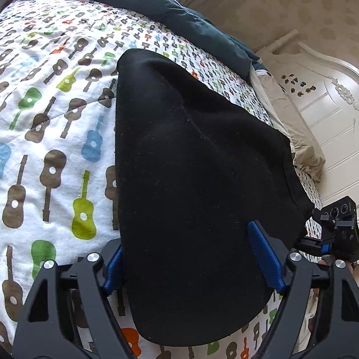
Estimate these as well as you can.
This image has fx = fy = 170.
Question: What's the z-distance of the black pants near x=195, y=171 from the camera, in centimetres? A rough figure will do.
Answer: 12

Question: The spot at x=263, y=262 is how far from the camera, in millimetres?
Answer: 79

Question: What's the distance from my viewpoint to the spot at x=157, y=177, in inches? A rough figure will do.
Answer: 4

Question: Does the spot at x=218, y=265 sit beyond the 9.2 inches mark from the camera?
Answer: No.

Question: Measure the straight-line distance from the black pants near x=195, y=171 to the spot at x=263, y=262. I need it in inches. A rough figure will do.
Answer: 3

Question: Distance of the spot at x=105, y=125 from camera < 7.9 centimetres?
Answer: No.

